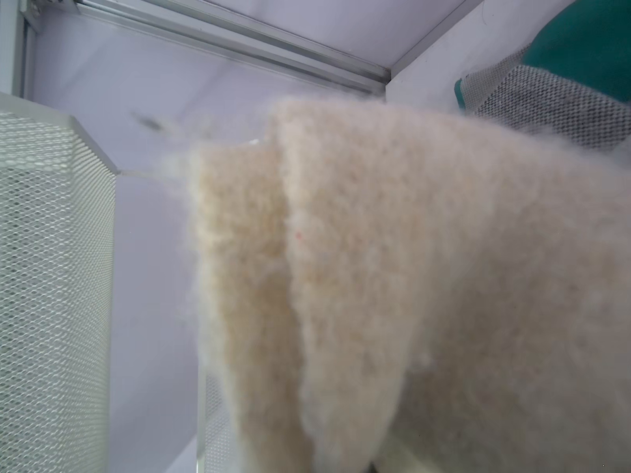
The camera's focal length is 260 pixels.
<question>I want the depth gap: how far behind pixel column 522, row 97 is pixel column 341, row 45? Roughly is fine.</question>
<answer>0.21 m</answer>
<question>depth of pixel column 90, row 78
Roughly is fine.</question>
<answer>0.26 m</answer>
<question>What's the depth of pixel column 84, row 193 in this frame? Roughly is fine.</question>
<answer>0.16 m</answer>
<question>distance from camera to pixel column 325, row 67? Roughly is fine.</question>
<answer>0.35 m</answer>
<question>Report the depth value at pixel column 421, row 63. Roughly is fine.</question>
<answer>0.32 m</answer>
